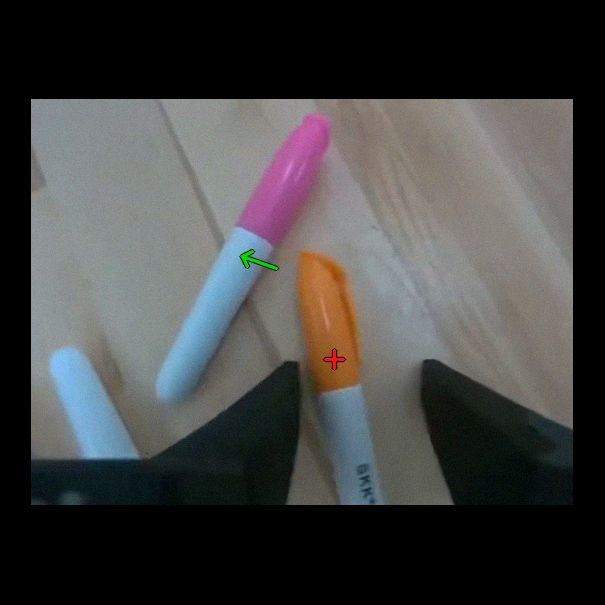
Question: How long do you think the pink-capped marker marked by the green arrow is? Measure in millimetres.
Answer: 79 millimeters

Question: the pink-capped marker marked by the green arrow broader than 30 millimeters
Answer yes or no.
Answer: No

